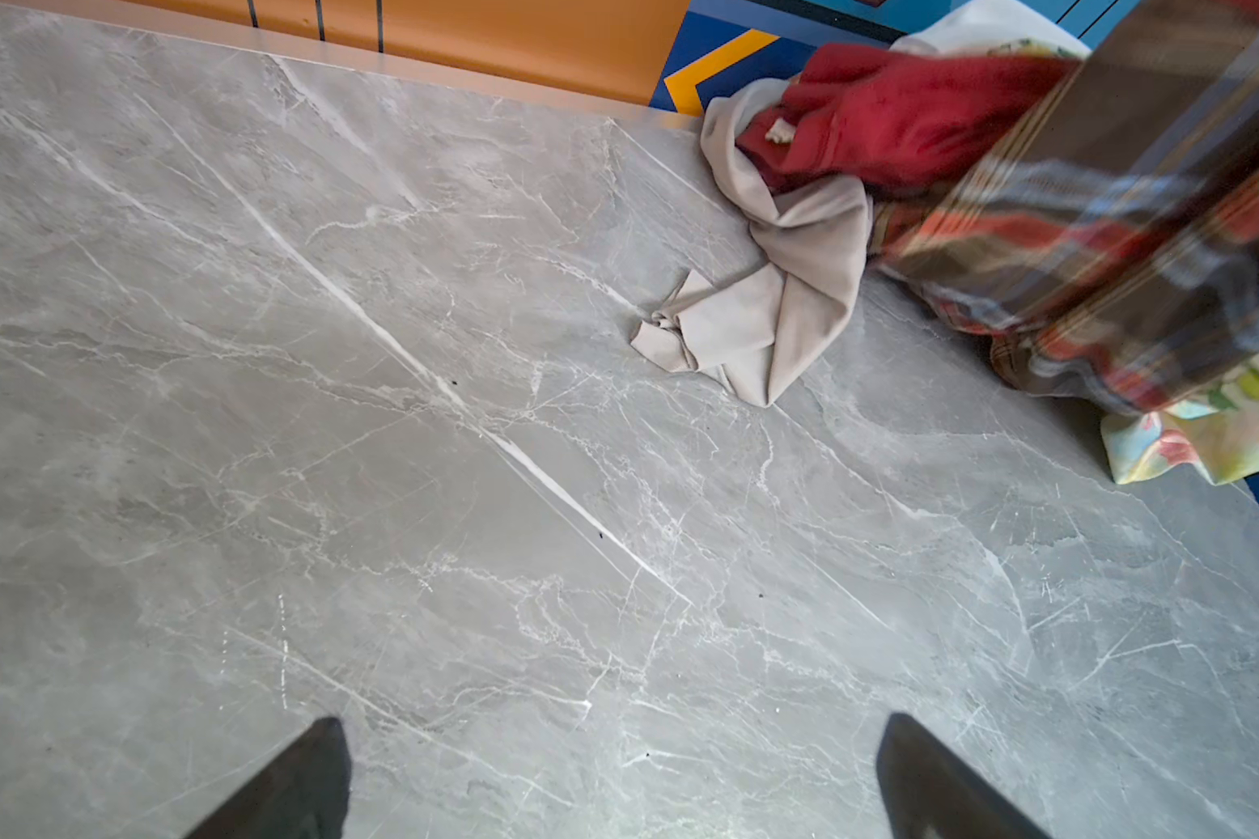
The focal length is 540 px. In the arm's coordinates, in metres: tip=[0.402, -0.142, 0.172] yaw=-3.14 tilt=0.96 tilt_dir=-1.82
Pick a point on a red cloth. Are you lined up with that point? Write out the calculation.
Red cloth: at (897, 120)
Spot straight below the gripper: (487, 732)
Error right in the picture ≈ 0.199 m
Error up in the picture ≈ 0.310 m
Picture right, in the arm's axes = (cos(yaw), sin(yaw)) = (cos(-3.14), sin(-3.14)) = (-1.000, -0.002)
Picture up, in the arm's axes = (-sin(yaw), cos(yaw)) = (0.002, -1.000)
Move = error right × picture right + error up × picture up = 0.199 × (-1.000, -0.002) + 0.310 × (0.002, -1.000) = (-0.198, -0.310) m
New position = tip + move = (0.402, -0.142) + (-0.198, -0.310) = (0.204, -0.452) m
Distance to move = √((-0.198)² + (-0.310)²) = 0.368 m
Lined up (within 0.02 m)? 0.368 ≥ 0.02, so no
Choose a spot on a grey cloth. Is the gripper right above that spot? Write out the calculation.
Grey cloth: at (752, 332)
Spot straight below the gripper: (487, 732)
Error right in the picture ≈ 0.140 m
Error up in the picture ≈ 0.209 m
Picture right, in the arm's axes = (cos(yaw), sin(yaw)) = (cos(-3.14), sin(-3.14)) = (-1.000, -0.002)
Picture up, in the arm's axes = (-sin(yaw), cos(yaw)) = (0.002, -1.000)
Move = error right × picture right + error up × picture up = 0.140 × (-1.000, -0.002) + 0.209 × (0.002, -1.000) = (-0.140, -0.209) m
New position = tip + move = (0.402, -0.142) + (-0.140, -0.209) = (0.262, -0.351) m
Distance to move = √((-0.140)² + (-0.209)²) = 0.252 m
Lined up (within 0.02 m)? 0.252 ≥ 0.02, so no
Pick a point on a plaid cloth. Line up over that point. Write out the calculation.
Plaid cloth: at (1178, 218)
Spot straight below the gripper: (487, 732)
Error right in the picture ≈ 0.339 m
Error up in the picture ≈ 0.239 m
Picture right, in the arm's axes = (cos(yaw), sin(yaw)) = (cos(-3.14), sin(-3.14)) = (-1.000, -0.002)
Picture up, in the arm's axes = (-sin(yaw), cos(yaw)) = (0.002, -1.000)
Move = error right × picture right + error up × picture up = 0.339 × (-1.000, -0.002) + 0.239 × (0.002, -1.000) = (-0.339, -0.240) m
New position = tip + move = (0.402, -0.142) + (-0.339, -0.240) = (0.063, -0.382) m
Distance to move = √((-0.339)² + (-0.240)²) = 0.415 m
Lined up before moving (within 0.02 m)? 0.415 ≥ 0.02, so no
